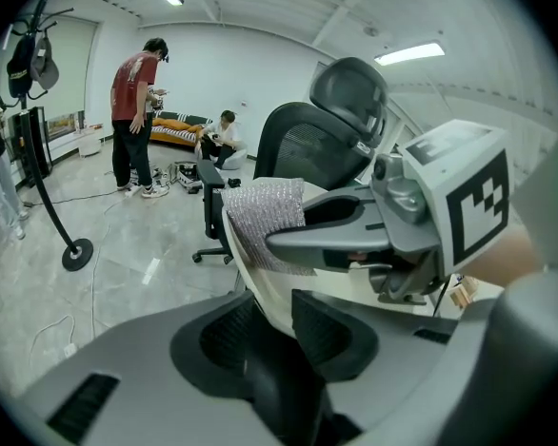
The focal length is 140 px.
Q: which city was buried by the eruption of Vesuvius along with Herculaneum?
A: Pompeii
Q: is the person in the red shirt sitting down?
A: No, the person in the red shirt is standing.
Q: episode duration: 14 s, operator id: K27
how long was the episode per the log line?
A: The episode lasted 14 s.
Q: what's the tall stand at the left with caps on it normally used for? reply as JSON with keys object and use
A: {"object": "coat rack", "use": "hanging hats, coats and bags"}
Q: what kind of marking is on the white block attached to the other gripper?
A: It has a black and white square fiducial-style marker on it.
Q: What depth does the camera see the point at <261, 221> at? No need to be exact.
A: About 13 cm
